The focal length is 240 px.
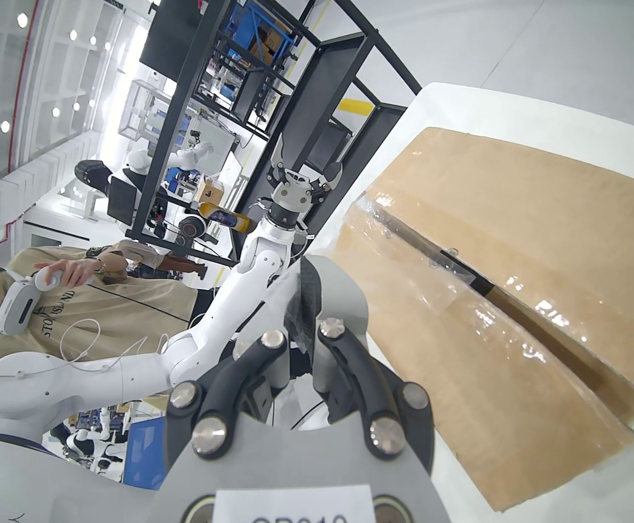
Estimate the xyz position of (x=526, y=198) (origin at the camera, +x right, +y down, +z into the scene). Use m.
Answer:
(0.174, -0.049, 0.187)

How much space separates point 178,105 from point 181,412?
70.0cm

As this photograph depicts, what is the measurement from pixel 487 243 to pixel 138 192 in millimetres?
1712

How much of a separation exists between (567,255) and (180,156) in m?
1.678

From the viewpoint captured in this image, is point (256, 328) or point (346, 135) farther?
point (346, 135)

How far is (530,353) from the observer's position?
0.520 ft

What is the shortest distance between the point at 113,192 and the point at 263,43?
128.27 inches

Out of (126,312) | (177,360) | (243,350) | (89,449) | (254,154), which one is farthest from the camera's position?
(254,154)

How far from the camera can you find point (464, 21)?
1.190 metres

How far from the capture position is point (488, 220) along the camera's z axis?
0.200 metres

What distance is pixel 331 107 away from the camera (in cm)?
65.2

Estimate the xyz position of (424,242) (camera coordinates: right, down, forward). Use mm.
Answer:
(108, -15, 234)

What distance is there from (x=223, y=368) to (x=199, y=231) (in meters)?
1.515

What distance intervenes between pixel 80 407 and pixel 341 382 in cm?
54.5

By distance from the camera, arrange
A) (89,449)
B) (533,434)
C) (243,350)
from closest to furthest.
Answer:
(243,350) → (533,434) → (89,449)

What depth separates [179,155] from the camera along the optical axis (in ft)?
4.499

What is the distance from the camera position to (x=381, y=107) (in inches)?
38.41

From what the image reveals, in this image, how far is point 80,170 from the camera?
1314mm

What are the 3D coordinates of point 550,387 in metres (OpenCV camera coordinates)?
(0.155, 0.085, 0.146)

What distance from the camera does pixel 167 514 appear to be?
0.141 ft

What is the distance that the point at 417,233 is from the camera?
0.796 feet

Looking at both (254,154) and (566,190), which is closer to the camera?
(566,190)

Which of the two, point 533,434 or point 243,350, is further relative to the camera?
point 533,434
